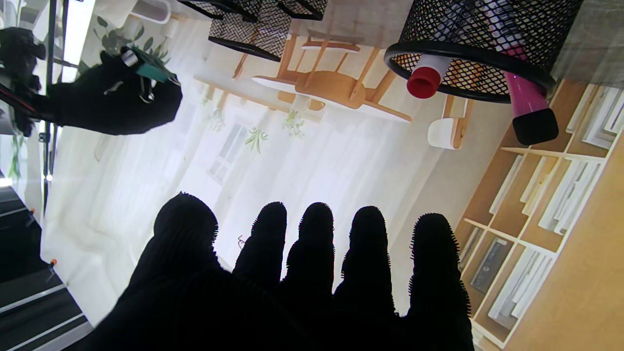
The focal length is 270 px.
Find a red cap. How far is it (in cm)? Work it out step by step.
Pixel: (423, 82)
Endpoints: (412, 74), (436, 90)
Apparent span = sqrt((436 - 412)**2 + (90 - 74)**2) = 29 px
Physical span ~ 1.4 cm
Distance = focal length * physical span / apparent span = 270 * 1.4 / 29 = 13.0 cm
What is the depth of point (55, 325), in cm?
202.3
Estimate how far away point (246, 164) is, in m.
0.612
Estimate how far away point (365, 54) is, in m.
0.501
